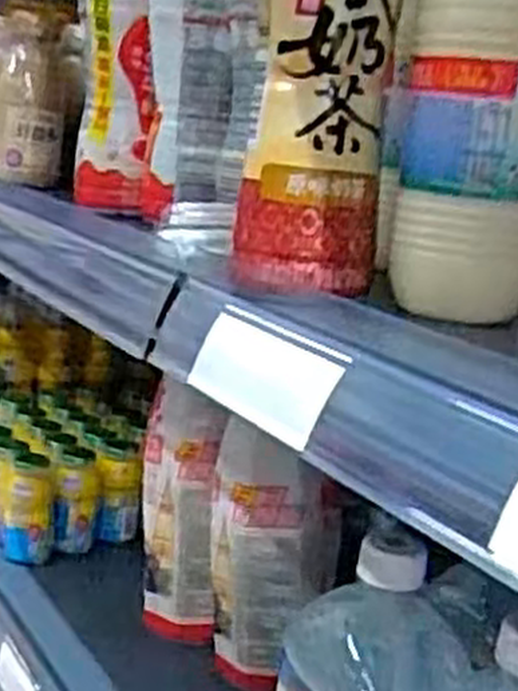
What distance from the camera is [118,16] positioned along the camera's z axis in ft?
2.240

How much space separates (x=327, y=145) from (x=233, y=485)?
309mm

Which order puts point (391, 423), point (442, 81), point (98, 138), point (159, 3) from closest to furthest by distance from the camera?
point (391, 423)
point (442, 81)
point (159, 3)
point (98, 138)

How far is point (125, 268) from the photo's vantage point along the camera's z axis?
22.51 inches

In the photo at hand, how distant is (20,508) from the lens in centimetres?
87.1

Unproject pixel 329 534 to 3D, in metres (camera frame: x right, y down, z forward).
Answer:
(0.046, 0.123, 0.647)

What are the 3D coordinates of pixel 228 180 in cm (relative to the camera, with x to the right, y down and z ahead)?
(-1.9, -9.8, 61.8)

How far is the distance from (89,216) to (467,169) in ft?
0.933

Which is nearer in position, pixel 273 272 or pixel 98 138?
pixel 273 272

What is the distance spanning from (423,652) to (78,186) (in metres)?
0.419

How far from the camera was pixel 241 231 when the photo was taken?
0.440 metres

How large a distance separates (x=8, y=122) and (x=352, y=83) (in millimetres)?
487

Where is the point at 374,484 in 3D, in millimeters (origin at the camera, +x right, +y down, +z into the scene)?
(38, 46, 331)

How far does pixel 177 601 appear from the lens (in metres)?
0.771

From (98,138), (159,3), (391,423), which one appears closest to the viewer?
(391,423)

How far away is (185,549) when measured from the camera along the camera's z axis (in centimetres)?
76.5

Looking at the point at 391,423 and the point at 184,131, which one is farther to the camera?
the point at 184,131

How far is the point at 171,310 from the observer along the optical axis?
1.579ft

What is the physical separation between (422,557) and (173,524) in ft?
1.147

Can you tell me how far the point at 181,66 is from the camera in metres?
0.651

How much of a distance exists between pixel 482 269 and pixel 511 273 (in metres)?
0.023

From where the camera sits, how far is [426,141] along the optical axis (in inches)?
16.50

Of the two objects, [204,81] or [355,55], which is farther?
[204,81]
